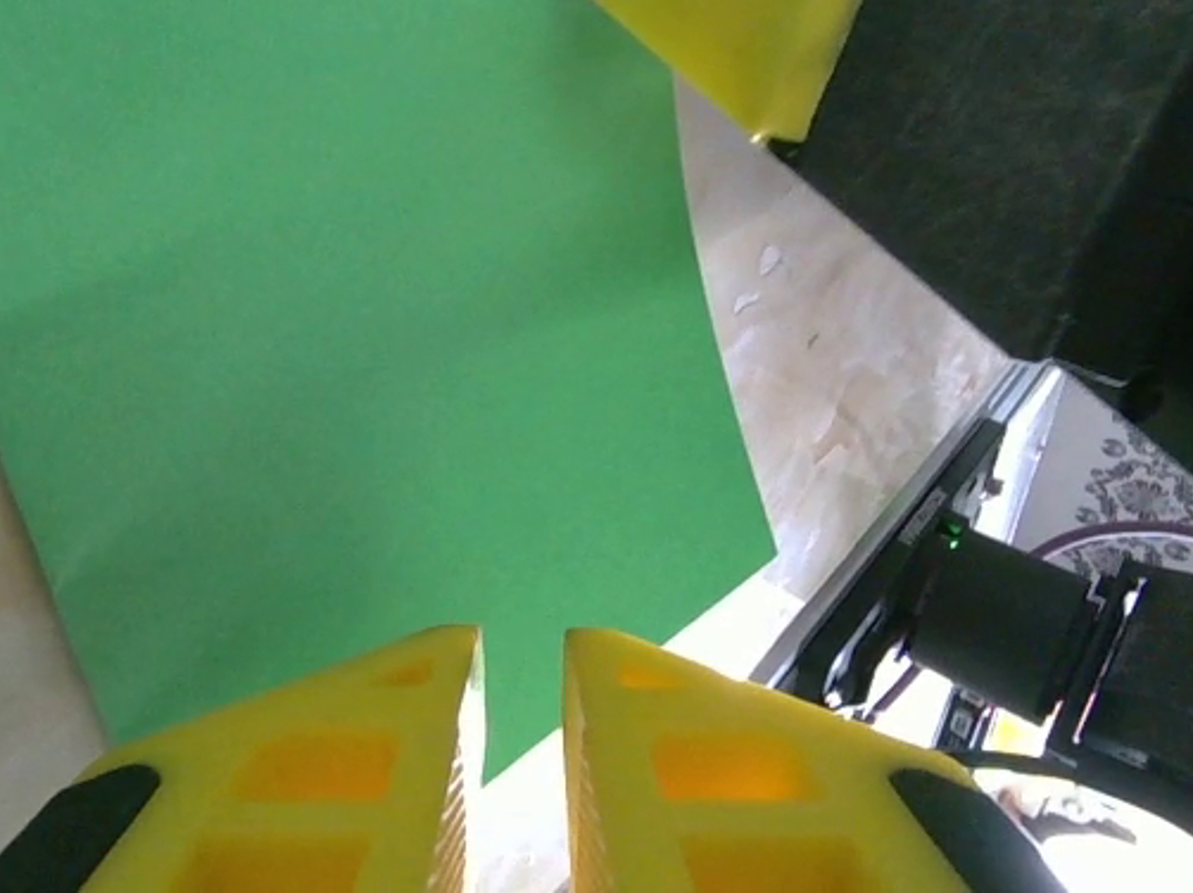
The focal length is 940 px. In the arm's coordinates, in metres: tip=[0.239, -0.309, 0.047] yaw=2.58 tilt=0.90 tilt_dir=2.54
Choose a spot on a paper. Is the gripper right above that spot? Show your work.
Paper: at (322, 229)
Going straight down, the gripper lands at: (313, 536)
Gap right in the image ≈ 0.004 m
Gap up in the image ≈ 0.038 m
Image right, in the arm's axes = (cos(yaw), sin(yaw)) = (cos(2.58), sin(2.58)) = (-0.846, 0.533)
Image up, in the arm's axes = (-sin(yaw), cos(yaw)) = (-0.533, -0.846)
Move = gap right × image right + gap up × image up = 0.004 × (-0.846, 0.533) + 0.038 × (-0.533, -0.846) = (-0.024, -0.030) m
Target = tip + move = (0.239, -0.309) + (-0.024, -0.030) = (0.215, -0.339) m
Length of the move = √((-0.024)² + (-0.030)²) = 0.038 m
Lined up (within 0.02 m)? 0.038 ≥ 0.02, so no
